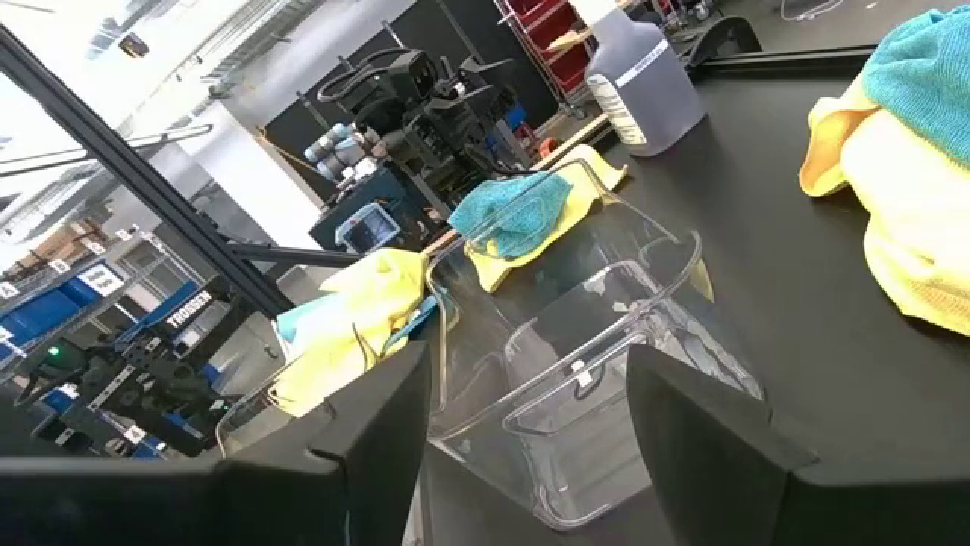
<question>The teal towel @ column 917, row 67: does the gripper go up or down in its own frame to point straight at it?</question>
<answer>Up</answer>
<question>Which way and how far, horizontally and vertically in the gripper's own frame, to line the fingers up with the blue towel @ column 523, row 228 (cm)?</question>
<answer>1.9cm to the right, 4.4cm down</answer>
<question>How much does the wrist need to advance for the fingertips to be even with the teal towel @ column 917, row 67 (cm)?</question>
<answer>22.3cm</answer>
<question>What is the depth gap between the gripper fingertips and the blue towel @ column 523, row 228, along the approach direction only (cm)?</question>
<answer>28.0cm</answer>
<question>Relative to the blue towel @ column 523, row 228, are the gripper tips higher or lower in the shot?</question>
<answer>Lower</answer>
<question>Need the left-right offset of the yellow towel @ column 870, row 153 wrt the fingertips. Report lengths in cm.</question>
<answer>22.6cm to the right</answer>
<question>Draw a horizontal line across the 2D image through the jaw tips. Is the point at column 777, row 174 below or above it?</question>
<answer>Above</answer>
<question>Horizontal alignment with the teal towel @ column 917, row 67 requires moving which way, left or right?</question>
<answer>Right</answer>
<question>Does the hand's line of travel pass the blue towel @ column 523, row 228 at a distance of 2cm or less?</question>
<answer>No</answer>
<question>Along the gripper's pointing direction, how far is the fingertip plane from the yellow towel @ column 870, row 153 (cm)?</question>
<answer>21.1cm</answer>
